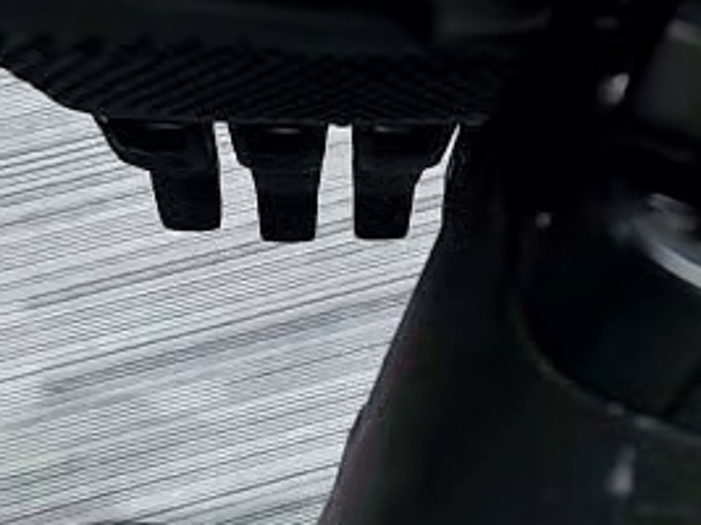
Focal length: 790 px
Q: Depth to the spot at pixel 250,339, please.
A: 0.618 m
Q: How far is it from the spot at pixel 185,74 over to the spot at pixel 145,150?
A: 0.046 m
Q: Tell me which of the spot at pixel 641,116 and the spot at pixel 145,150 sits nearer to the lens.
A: the spot at pixel 641,116
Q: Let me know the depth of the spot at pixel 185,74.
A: 0.069 m
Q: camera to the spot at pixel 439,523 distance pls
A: 0.065 m
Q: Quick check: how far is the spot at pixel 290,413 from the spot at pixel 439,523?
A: 0.547 m
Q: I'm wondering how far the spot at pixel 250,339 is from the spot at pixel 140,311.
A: 0.090 m
